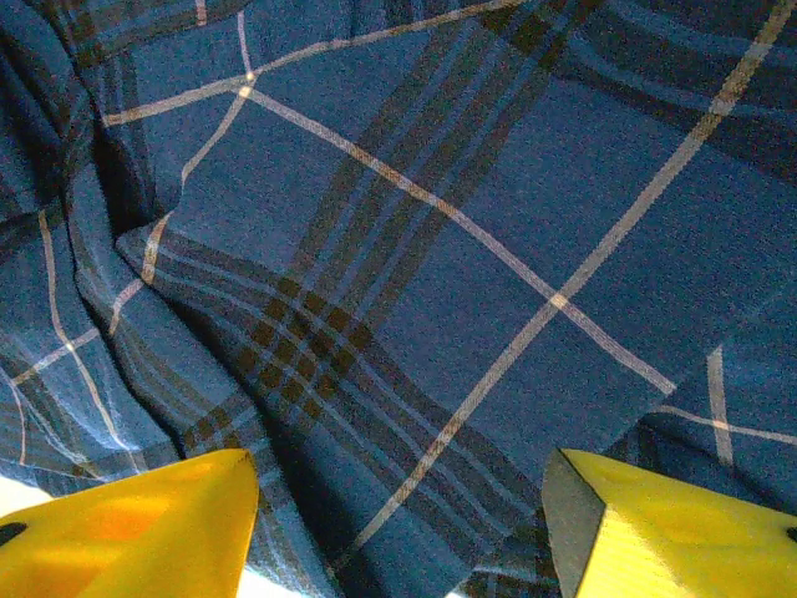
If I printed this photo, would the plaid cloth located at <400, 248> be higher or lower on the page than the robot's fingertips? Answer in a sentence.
The plaid cloth located at <400, 248> is higher in the photo.
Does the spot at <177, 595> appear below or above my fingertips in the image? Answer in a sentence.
In the image, the spot at <177, 595> is below the fingertips.
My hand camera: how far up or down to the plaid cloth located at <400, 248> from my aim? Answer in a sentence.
The tool-frame vertical offset from the gripper line to the plaid cloth located at <400, 248> comes out to 2.2 centimetres up.
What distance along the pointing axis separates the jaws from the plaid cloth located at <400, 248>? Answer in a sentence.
Only counting the approach direction, the plaid cloth located at <400, 248> is forward of the fingertip plane by 6.4 centimetres.
